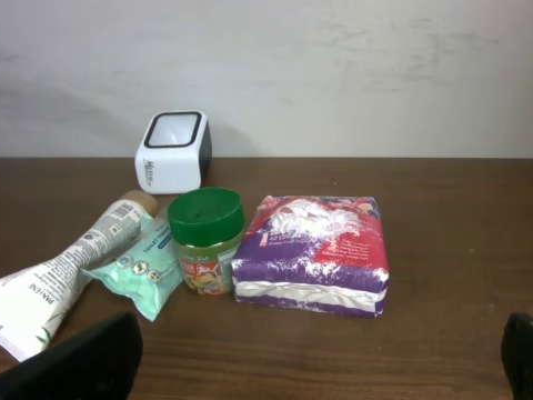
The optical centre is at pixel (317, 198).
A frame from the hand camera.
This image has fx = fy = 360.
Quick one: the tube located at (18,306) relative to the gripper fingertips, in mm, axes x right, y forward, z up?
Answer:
(-233, 183, -49)
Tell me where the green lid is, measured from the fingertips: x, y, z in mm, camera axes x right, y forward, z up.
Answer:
(-96, 215, 21)
